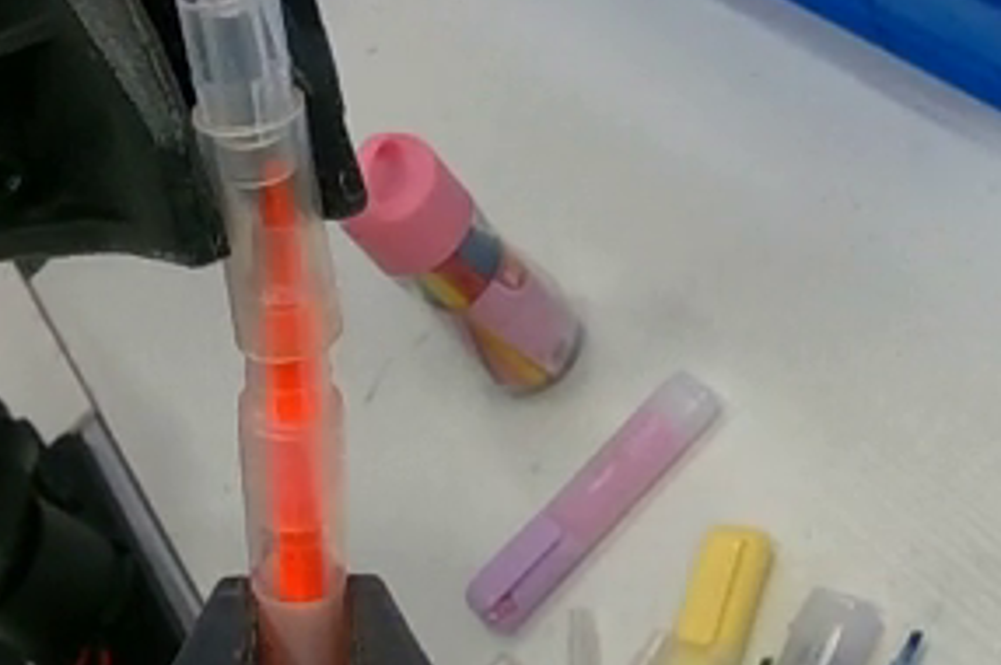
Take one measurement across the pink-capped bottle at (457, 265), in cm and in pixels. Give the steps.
Actual size ≈ 3.4 cm
Edges: (424, 299), (491, 232)
Size in the image = √((491 − 424)² + (299 − 232)²) = 95 px
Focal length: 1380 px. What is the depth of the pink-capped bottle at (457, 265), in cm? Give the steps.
Depth = focal length × actual size / size in the image = 1380 × 3.4 / 95 = 49.4 cm
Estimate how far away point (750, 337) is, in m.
0.51
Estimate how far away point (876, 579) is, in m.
0.44
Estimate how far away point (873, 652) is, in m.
0.43
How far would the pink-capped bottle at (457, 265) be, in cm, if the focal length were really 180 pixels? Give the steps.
Depth = focal length × actual size / size in the image = 180 × 3.4 / 95 = 6.4 cm
